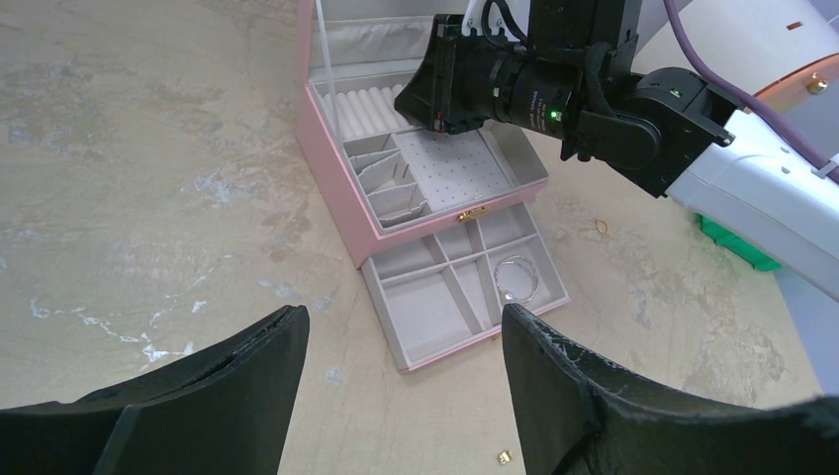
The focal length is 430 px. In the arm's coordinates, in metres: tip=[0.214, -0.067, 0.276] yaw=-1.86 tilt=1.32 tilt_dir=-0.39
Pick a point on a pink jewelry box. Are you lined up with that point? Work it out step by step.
Pink jewelry box: at (331, 178)
Spot straight below the gripper: (300, 398)
Gap right in the image ≈ -0.003 m
Gap up in the image ≈ 0.199 m
Image right, in the arm's axes = (cos(yaw), sin(yaw)) = (cos(-1.86), sin(-1.86)) = (-0.285, -0.958)
Image up, in the arm's axes = (-sin(yaw), cos(yaw)) = (0.958, -0.285)
Move = gap right × image right + gap up × image up = -0.003 × (-0.285, -0.958) + 0.199 × (0.958, -0.285) = (0.191, -0.054) m
Target = tip + move = (0.214, -0.067) + (0.191, -0.054) = (0.405, -0.121) m
Distance to move = √(0.191² + (-0.054)²) = 0.198 m
Lined up (within 0.02 m)? 0.198 ≥ 0.02, so no
